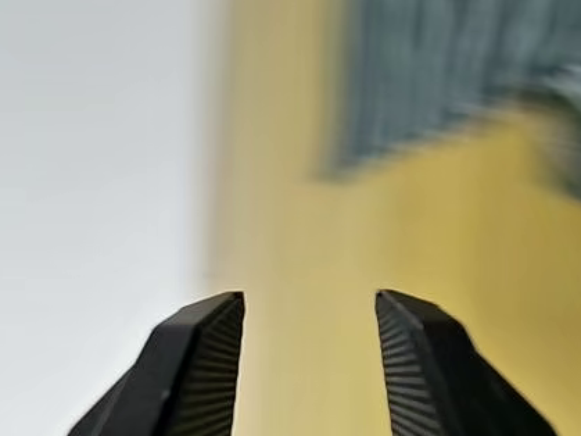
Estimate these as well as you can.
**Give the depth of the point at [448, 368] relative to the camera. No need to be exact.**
6 centimeters

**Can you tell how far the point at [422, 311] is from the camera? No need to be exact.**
8 centimeters

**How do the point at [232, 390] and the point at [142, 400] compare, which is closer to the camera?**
the point at [142, 400]

